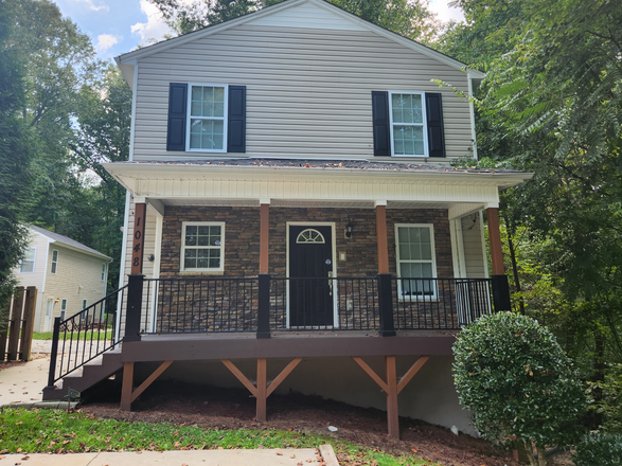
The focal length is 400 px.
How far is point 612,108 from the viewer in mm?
4478

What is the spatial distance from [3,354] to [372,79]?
32.9 ft

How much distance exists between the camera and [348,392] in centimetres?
769

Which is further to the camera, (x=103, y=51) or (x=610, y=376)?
(x=103, y=51)

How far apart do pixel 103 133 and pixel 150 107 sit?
1972 centimetres

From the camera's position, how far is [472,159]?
8.60 m

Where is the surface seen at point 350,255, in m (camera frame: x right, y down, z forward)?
(0.80, 0.46, 8.17)

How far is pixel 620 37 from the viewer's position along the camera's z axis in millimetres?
4908

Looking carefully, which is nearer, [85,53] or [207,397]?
[207,397]

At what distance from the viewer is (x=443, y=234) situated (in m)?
8.48

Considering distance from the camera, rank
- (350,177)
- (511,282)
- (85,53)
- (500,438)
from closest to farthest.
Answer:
(500,438)
(350,177)
(511,282)
(85,53)

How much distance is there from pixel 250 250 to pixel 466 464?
500 centimetres

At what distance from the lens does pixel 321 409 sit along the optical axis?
677 centimetres

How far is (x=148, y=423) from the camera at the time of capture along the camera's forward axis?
5361 millimetres

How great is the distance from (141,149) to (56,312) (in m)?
14.8

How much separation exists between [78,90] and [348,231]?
838 inches

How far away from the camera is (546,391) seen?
184 inches

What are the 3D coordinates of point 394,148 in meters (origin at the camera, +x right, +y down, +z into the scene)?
(1.81, -1.82, 8.66)

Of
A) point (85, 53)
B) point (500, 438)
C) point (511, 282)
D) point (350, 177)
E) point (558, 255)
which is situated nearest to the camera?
point (500, 438)

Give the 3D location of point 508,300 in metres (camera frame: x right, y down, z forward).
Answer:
(3.22, 1.10, 6.55)

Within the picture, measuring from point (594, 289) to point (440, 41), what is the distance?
40.5 ft

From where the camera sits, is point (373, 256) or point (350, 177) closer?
point (350, 177)

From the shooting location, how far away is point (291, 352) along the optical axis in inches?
238
